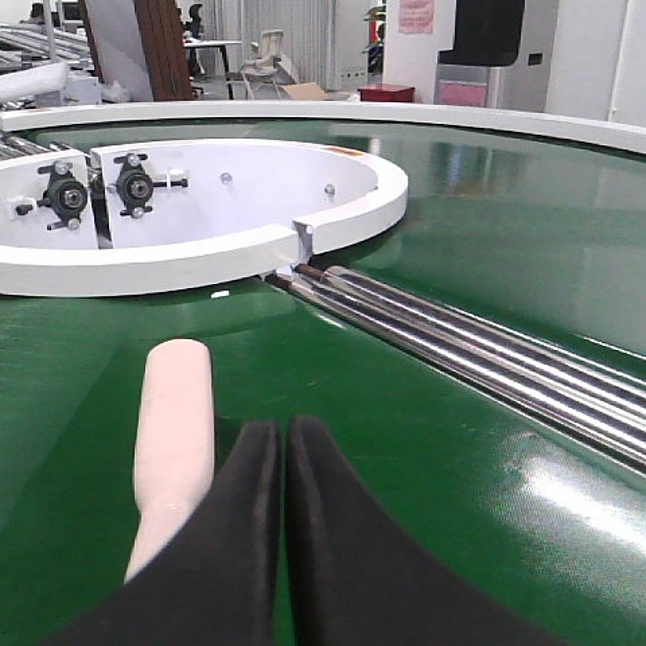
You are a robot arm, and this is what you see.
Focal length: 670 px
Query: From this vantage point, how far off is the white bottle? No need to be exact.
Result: 32 cm.
